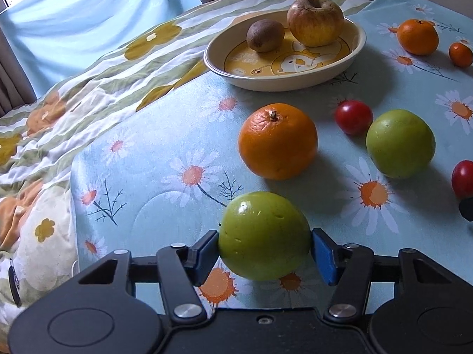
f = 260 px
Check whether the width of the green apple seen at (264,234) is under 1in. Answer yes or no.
no

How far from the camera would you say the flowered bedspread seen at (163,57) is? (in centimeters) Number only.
81.6

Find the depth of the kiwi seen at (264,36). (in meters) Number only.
0.301

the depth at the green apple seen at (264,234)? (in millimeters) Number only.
128

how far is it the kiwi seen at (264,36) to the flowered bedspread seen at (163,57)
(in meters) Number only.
0.676

